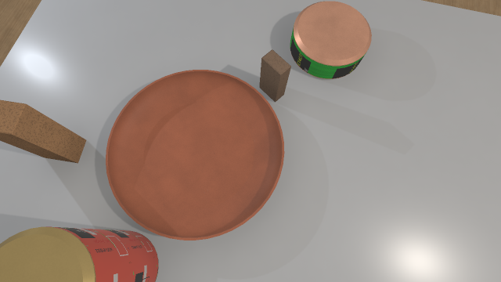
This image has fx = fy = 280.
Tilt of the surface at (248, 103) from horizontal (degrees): 27
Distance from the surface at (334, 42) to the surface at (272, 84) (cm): 8.2
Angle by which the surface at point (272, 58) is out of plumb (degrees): 90
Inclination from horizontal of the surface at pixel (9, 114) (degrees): 0
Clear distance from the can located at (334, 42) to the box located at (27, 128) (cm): 24.3
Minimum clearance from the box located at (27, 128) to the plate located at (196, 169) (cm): 3.4
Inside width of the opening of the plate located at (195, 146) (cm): 16.7
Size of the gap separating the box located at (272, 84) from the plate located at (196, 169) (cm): 1.3
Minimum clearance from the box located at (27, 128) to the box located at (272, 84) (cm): 19.3
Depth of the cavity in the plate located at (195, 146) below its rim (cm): 2.0
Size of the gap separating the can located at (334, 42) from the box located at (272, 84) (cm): 3.6
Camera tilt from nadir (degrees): 19
